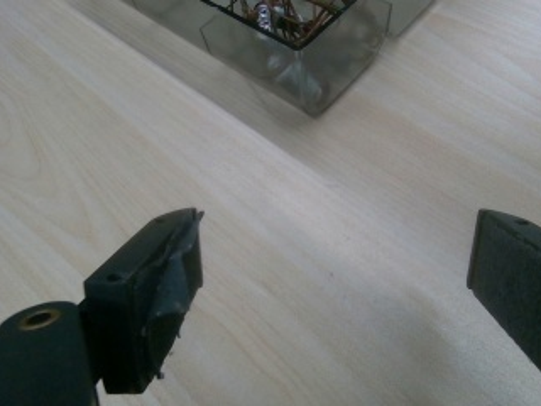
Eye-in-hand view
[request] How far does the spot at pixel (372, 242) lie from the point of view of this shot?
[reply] roughly 13.7 cm
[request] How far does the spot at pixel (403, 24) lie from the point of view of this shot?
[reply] roughly 17.7 cm
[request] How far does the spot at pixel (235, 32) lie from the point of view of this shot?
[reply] roughly 14.4 cm
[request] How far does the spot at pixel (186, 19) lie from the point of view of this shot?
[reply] roughly 20.7 cm
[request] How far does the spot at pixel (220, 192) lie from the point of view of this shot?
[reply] roughly 15.8 cm
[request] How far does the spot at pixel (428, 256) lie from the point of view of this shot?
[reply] roughly 13.1 cm
